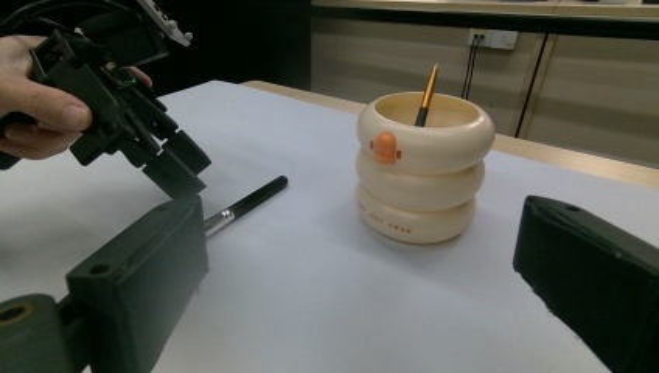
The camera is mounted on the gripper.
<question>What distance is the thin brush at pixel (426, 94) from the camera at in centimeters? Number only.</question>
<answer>28.0</answer>
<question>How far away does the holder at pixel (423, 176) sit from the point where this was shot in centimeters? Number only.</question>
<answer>23.5</answer>
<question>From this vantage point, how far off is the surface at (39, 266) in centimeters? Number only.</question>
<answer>26.0</answer>
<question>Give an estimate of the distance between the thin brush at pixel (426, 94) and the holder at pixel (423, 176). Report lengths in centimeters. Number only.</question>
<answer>8.5</answer>
